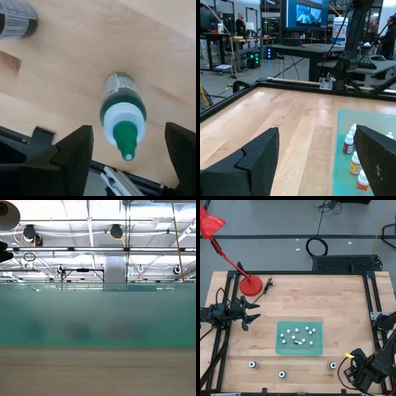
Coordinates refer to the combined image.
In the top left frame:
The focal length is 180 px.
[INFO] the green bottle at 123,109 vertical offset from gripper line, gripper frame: 1.1 centimetres up
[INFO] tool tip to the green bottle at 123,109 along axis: 0.5 centimetres
